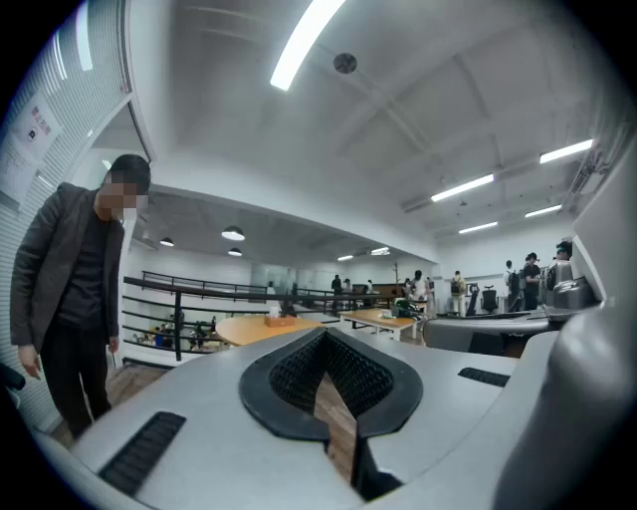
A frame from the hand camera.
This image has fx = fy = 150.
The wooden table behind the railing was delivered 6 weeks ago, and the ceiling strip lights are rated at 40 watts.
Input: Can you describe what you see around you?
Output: The view is a wide fisheye look at a large white indoor space with strip lights on the ceiling and black railings around part of it. A man in a dark jacket stands on the left looking down, and several other people are in the background on the right. There are wooden-topped tables in the middle and smooth grey machine surfaces close to the camera.
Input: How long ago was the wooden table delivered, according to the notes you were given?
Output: 6 weeks ago
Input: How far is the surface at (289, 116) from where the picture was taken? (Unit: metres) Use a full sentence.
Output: The depth of the surface at (289, 116) is 1.99 meters.
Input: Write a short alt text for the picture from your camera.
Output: Fisheye view of a bright white workshop-like room with a man in a dark jacket standing at the left and grey robot parts in the foreground.
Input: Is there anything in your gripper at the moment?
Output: No, nothing can be seen held in the gripper.
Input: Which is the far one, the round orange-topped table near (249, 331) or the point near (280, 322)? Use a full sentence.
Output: Of the pair the round orange-topped table near (249, 331) and the point near (280, 322), the one farther out is the point near (280, 322).
